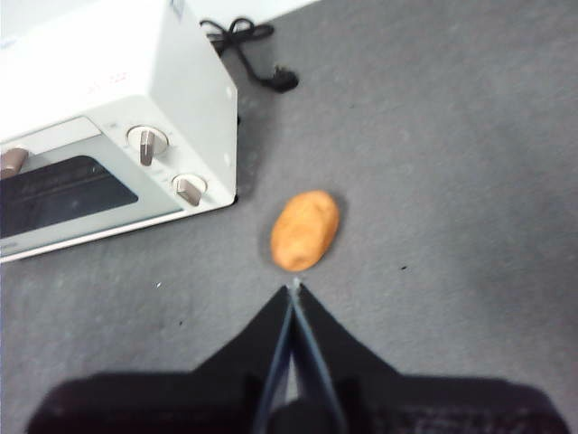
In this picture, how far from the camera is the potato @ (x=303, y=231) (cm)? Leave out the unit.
40.2
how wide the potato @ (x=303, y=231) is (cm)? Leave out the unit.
6.0
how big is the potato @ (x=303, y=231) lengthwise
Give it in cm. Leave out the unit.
9.1
